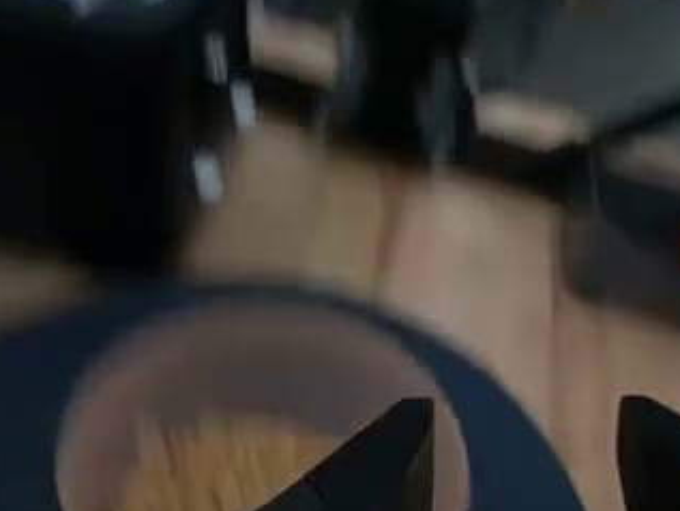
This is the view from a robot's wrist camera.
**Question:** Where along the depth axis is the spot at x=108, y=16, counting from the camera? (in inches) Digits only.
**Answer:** 15.0

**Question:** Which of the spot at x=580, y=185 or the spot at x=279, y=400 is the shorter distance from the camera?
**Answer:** spot at x=279, y=400

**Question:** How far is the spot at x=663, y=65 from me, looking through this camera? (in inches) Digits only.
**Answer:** 128.6

